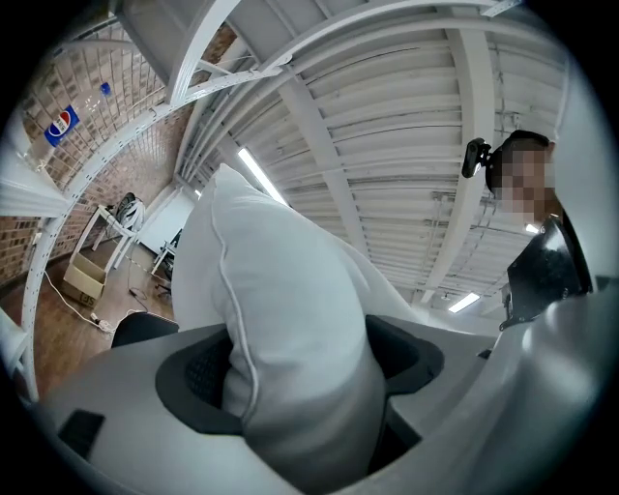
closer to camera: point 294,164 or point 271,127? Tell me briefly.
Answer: Point 271,127 is closer to the camera.
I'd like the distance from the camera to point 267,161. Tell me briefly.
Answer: Point 267,161 sits about 2.45 m away.
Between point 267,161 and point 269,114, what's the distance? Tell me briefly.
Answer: Estimated: 0.91 m.
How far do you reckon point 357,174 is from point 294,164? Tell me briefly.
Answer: Estimated: 1.05 m.
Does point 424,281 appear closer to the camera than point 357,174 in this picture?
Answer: No
